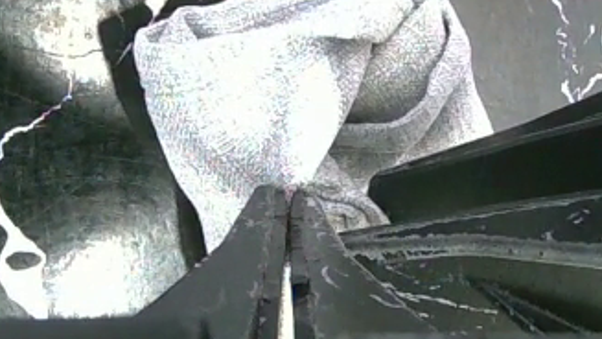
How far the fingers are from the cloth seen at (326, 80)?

approx. 28 mm

